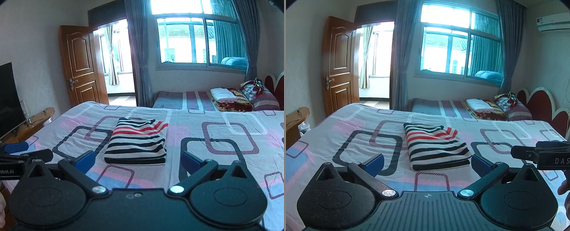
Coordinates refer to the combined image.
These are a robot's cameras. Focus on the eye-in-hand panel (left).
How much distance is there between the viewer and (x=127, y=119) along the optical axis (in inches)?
27.00

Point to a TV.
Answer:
(9, 99)

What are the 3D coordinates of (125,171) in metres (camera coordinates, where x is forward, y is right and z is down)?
(0.422, -0.051, 0.166)

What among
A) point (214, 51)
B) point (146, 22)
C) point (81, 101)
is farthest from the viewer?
point (214, 51)

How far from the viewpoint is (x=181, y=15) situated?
5.085 feet

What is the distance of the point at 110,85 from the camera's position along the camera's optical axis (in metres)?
4.038

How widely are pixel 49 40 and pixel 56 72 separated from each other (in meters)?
0.544

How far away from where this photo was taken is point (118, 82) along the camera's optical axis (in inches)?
158.01

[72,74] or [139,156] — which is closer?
[139,156]

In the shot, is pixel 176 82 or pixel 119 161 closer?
pixel 119 161

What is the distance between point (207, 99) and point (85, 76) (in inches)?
80.04

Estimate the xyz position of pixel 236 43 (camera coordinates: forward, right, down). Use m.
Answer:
(2.232, 2.434, -1.984)

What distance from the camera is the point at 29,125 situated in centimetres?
110.3

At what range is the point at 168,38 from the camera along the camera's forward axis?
204.5 centimetres

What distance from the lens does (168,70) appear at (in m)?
2.039

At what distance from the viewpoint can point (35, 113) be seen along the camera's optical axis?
1.385 meters

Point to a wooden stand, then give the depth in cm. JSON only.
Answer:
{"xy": [33, 123], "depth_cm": 115.1}

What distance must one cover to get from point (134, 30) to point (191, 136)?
6.348 feet

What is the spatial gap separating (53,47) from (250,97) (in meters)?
2.904
